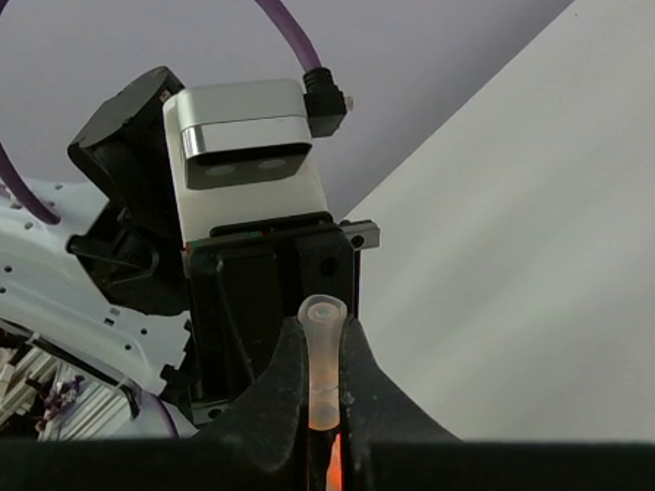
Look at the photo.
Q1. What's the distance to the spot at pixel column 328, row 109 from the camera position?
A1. 19.6 cm

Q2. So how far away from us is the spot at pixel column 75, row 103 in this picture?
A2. 69.3 cm

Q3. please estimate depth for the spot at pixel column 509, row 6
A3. 75.8 cm

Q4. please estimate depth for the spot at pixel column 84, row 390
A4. 103.4 cm

